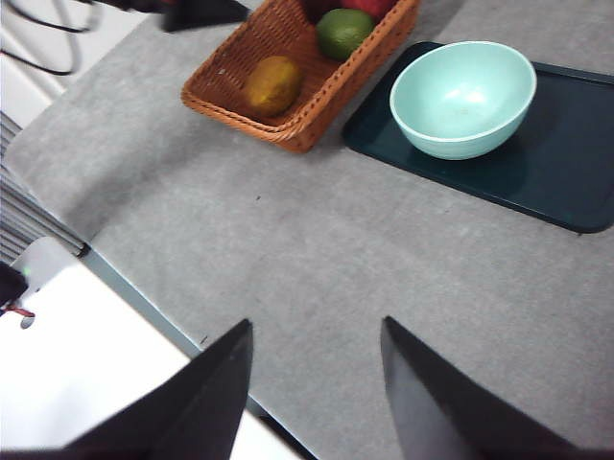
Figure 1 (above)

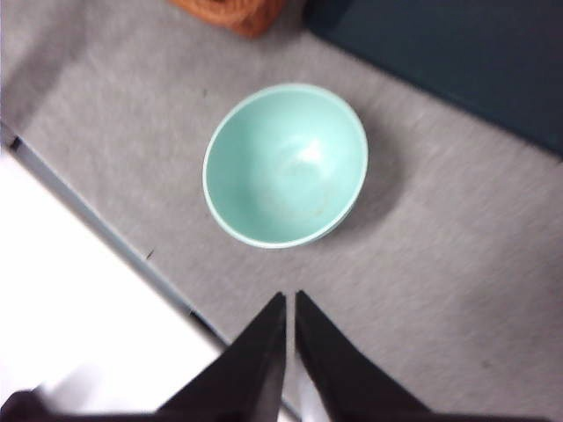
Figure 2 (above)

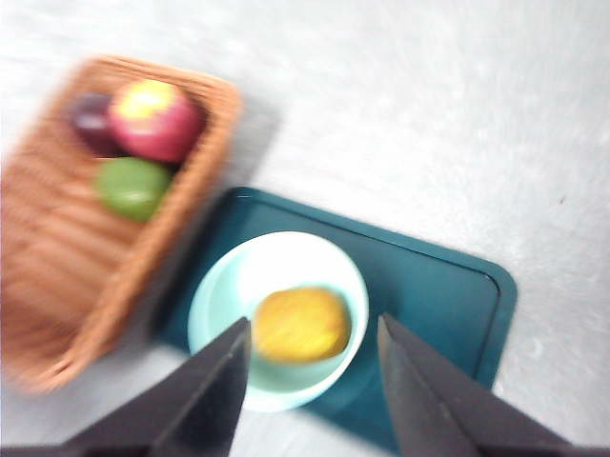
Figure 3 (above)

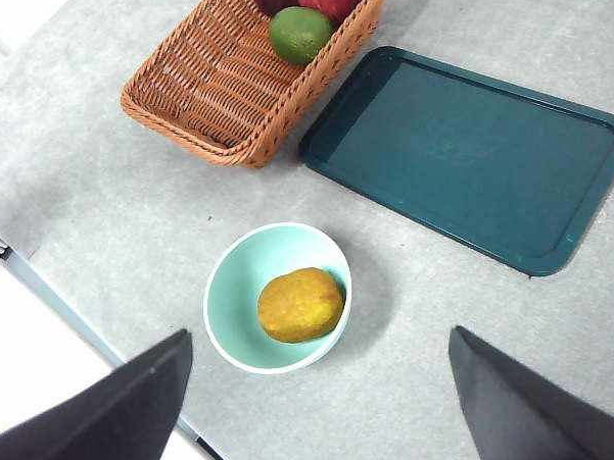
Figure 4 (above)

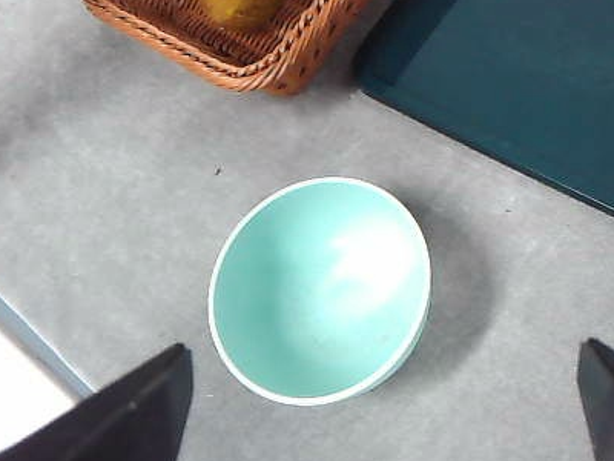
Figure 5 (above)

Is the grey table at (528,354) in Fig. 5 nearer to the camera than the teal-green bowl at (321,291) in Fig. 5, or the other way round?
grey table
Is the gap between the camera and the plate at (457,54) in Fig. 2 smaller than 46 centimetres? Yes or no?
yes
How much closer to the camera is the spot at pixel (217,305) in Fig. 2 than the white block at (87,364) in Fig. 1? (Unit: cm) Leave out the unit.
10.6
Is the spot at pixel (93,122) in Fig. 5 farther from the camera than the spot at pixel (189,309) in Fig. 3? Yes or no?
yes
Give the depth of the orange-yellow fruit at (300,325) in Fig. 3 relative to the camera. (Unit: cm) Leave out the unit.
29.8
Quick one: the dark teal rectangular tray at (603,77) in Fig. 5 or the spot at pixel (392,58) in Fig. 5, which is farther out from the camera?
spot at pixel (392,58) in Fig. 5
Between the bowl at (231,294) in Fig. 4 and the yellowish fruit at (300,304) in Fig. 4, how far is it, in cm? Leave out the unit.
6.6
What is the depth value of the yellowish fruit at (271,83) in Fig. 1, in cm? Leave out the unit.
48.1
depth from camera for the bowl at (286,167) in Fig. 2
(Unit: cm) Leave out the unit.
33.2
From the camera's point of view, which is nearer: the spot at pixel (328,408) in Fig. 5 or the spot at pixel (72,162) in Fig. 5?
spot at pixel (328,408) in Fig. 5
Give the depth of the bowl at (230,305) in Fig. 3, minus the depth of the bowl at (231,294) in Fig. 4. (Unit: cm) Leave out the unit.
-5.8
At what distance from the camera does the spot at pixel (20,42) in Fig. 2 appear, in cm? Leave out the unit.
47.2
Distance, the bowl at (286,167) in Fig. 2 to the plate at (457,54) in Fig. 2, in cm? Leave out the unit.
16.4
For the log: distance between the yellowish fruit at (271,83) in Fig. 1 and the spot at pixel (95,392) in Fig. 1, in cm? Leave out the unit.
35.9
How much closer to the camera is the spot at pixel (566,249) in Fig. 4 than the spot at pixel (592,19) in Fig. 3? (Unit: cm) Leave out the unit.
7.1
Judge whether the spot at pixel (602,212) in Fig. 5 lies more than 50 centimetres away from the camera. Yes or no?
no
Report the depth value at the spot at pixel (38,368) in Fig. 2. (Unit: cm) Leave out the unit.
34.7
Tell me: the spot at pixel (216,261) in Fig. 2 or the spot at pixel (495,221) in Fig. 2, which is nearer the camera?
spot at pixel (495,221) in Fig. 2
